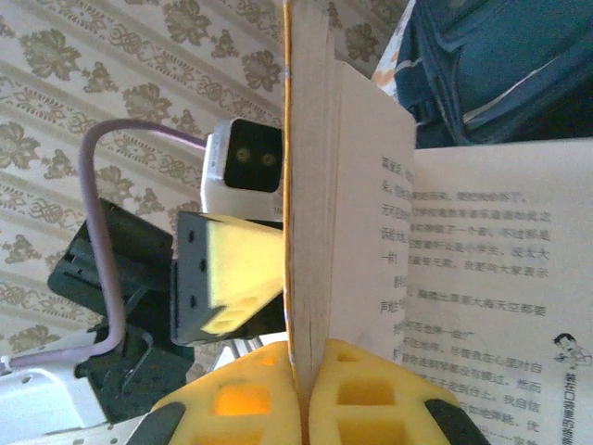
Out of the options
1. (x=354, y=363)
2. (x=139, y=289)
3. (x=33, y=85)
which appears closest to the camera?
(x=354, y=363)

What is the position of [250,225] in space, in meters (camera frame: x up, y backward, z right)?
(-0.001, -0.146, -0.019)

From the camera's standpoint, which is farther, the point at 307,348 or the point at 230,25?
the point at 230,25

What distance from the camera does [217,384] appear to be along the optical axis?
69 mm

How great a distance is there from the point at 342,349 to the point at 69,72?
1.952ft

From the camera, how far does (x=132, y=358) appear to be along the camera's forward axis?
26.0 cm

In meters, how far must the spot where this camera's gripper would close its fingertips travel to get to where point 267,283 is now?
0.05

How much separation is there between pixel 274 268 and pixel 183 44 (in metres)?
0.54

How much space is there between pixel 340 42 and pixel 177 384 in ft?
1.98

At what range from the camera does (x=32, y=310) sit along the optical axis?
55.7 cm

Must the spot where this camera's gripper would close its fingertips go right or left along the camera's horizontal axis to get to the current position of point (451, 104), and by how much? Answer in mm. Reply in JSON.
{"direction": "right", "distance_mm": 135}

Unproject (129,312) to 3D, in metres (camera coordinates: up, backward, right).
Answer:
(-0.064, -0.255, -0.121)

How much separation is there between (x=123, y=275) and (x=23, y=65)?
0.44 m

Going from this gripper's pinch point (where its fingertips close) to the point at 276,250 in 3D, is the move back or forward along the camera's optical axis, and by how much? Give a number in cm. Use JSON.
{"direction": "forward", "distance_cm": 4.6}

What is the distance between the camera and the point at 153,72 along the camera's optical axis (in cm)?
54.8

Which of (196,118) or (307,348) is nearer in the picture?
(307,348)

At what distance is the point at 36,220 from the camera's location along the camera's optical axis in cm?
53.3

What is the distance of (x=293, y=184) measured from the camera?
0.235 ft

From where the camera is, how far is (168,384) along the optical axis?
26.7cm

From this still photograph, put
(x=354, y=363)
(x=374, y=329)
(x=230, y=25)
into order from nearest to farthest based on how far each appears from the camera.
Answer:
(x=354, y=363), (x=374, y=329), (x=230, y=25)

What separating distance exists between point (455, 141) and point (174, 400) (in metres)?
0.30

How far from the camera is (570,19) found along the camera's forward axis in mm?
242

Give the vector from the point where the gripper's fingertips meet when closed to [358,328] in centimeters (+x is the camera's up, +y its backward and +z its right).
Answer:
(-0.1, -3.1, 1.9)

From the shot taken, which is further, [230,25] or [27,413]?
[230,25]

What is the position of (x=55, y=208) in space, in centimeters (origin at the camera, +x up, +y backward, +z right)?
(2.1, -53.9, -36.8)

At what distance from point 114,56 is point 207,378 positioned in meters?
0.59

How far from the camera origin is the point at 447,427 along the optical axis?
55mm
